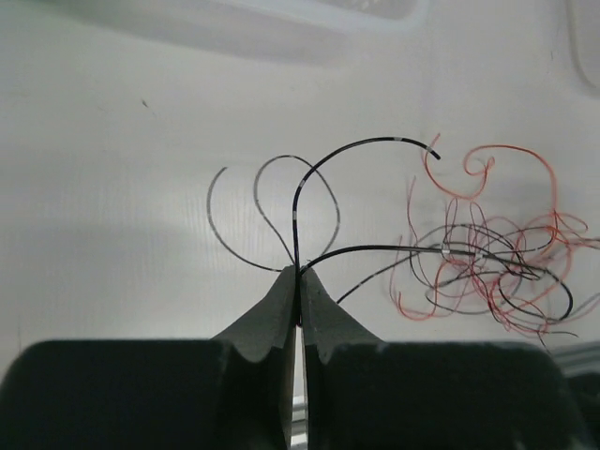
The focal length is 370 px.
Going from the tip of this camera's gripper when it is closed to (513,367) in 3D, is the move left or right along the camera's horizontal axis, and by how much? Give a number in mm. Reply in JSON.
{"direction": "right", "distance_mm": 20}

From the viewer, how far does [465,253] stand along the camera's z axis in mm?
452

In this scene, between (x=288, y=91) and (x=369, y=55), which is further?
(x=369, y=55)

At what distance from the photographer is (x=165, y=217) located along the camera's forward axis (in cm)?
31.9

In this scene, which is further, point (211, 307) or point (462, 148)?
point (462, 148)

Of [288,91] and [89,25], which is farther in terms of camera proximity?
[288,91]

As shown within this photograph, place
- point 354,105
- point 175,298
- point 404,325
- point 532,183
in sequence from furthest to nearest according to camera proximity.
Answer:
point 532,183
point 404,325
point 354,105
point 175,298

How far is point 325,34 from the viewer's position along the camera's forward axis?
36.7cm

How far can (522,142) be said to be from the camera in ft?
1.57

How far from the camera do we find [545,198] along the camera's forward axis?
50.3cm

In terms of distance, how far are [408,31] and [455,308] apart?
33.6 cm

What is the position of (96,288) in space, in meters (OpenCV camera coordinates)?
(-0.162, 0.045, 0.302)

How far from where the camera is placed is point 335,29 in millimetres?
370

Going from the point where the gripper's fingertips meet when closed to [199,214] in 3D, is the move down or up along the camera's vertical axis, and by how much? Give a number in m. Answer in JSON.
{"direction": "up", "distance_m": 0.035}

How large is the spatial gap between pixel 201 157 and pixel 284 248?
0.385 feet

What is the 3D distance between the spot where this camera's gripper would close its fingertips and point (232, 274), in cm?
20.3

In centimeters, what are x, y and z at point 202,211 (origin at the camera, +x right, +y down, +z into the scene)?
(-8.1, -2.0, 33.1)

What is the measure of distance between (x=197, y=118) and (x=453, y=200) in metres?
0.31

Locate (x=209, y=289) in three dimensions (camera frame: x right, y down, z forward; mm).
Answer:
(-76, 51, 337)

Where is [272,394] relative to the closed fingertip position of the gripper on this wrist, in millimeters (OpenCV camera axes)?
(-1, 4, -102)

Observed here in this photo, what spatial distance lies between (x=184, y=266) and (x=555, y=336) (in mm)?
549

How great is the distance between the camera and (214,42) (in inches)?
12.90

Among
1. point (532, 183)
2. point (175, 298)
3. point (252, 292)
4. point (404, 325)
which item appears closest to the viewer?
point (175, 298)

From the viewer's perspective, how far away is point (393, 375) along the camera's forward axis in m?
0.03

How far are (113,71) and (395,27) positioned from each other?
0.29 m

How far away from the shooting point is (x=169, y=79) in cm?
31.5

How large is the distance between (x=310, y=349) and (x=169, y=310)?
0.28 m
